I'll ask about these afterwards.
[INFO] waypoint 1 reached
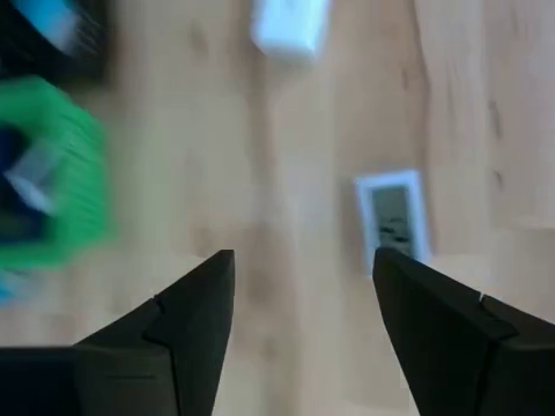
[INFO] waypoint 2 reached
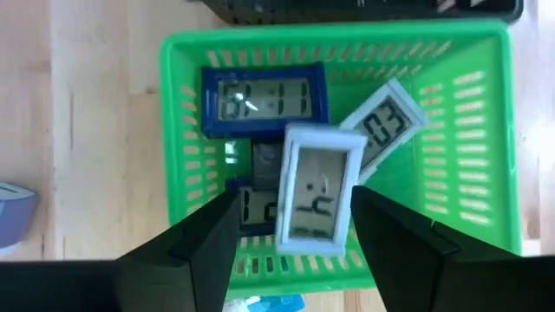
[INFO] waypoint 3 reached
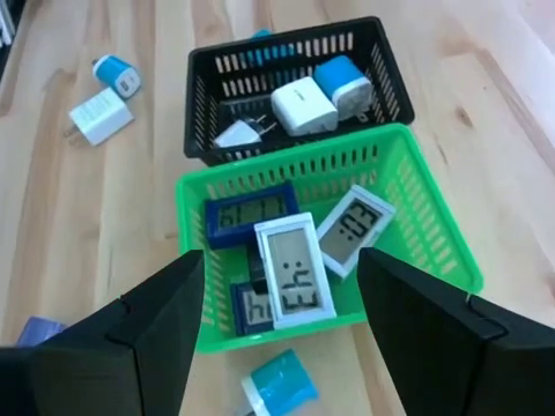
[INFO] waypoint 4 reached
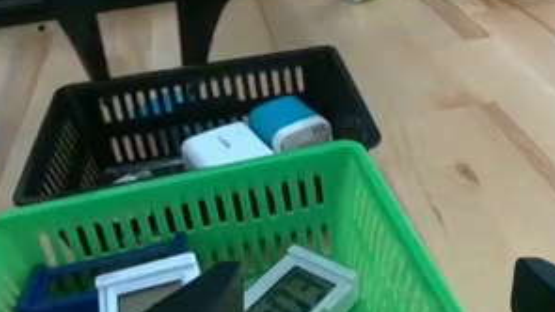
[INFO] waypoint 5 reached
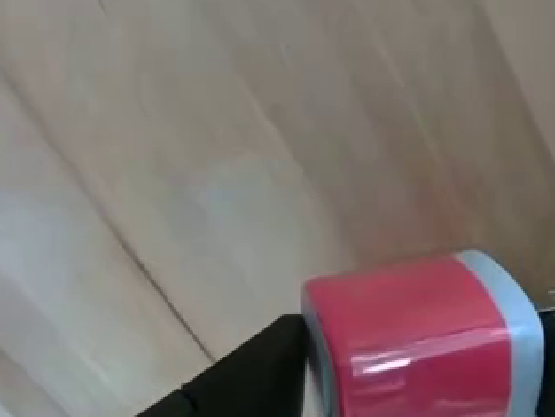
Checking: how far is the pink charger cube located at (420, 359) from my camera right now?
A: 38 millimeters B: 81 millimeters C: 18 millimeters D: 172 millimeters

B

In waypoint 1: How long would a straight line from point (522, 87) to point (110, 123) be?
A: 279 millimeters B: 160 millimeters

A

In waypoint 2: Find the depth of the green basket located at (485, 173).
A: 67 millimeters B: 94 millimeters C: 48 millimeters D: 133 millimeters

D

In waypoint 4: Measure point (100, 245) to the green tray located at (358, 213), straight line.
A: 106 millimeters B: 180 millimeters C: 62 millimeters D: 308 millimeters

A

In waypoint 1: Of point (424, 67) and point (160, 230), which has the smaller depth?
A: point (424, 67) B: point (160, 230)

A

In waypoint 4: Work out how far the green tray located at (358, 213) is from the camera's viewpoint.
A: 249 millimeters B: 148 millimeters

A

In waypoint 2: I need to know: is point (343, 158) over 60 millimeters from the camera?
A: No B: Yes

B

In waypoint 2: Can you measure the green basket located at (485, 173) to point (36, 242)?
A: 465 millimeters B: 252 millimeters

B

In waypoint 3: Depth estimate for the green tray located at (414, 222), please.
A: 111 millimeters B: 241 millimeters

B

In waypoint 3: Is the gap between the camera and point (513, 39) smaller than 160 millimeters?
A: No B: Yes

A

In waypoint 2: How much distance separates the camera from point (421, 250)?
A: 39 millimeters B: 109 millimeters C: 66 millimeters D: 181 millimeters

C

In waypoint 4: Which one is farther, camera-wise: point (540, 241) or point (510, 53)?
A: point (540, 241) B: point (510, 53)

B

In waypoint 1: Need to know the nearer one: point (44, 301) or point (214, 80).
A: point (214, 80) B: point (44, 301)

A

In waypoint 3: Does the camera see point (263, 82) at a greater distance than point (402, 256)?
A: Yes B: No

A

